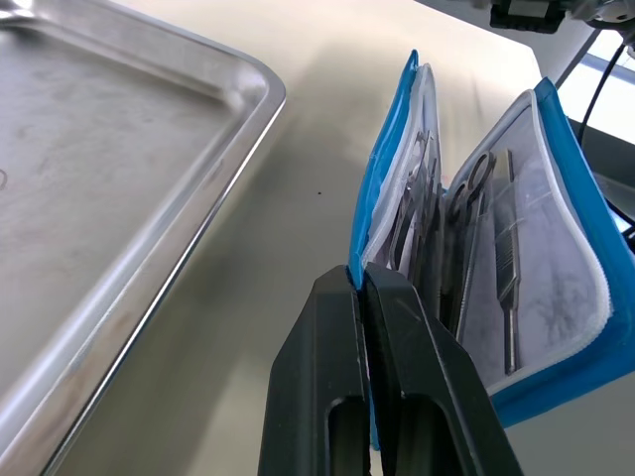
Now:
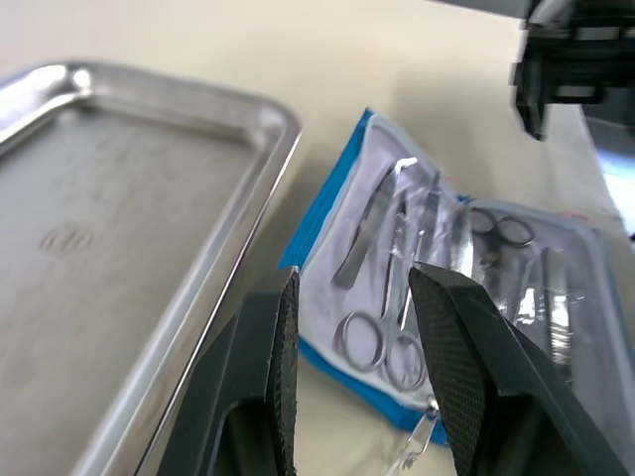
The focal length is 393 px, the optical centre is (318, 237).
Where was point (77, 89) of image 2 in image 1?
[15, 8]
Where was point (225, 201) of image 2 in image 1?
[188, 163]
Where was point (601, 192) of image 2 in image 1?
hidden
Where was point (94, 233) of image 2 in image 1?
[13, 177]
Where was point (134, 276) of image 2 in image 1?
[60, 235]
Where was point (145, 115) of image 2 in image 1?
[100, 54]
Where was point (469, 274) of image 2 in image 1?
hidden
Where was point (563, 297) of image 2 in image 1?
hidden
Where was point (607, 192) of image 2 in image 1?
hidden
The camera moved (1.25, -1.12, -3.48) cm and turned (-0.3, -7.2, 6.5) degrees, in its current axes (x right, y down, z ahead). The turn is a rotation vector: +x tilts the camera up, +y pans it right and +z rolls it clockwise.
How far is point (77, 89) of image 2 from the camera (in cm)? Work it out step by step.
In image 1: (15, 8)
Lens distortion: small
With the camera's turn undone = (15, 8) rotated by (0.3, 7.2, -6.5) degrees = (65, 55)
Shift in y = 55 − 89 = -34 px
Pixels from centre = 55 − 237 = -182 px
Depth = (focal length × move down − pixels from centre × move ahead) ÷ shift = (393 × (-1.12) − (-182) × (-3.48)) ÷ (-34) = (-440.16 − 633.36) ÷ (-34) = -1073.52 ÷ (-34) = 31.6 cm
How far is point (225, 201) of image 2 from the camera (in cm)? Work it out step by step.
In image 1: (188, 163)
Lens distortion: small
With the camera's turn undone = (188, 163) rotated by (0.3, 7.2, -6.5) degrees = (233, 175)
Shift in y = 175 − 201 = -26 px
Pixels from centre = 175 − 237 = -62 px
Depth = (focal length × move down − pixels from centre × move ahead) ÷ shift = (393 × (-1.12) − (-62) × (-3.48)) ÷ (-26) = (-440.16 − 215.76) ÷ (-26) = -655.92 ÷ (-26) = 25.2 cm
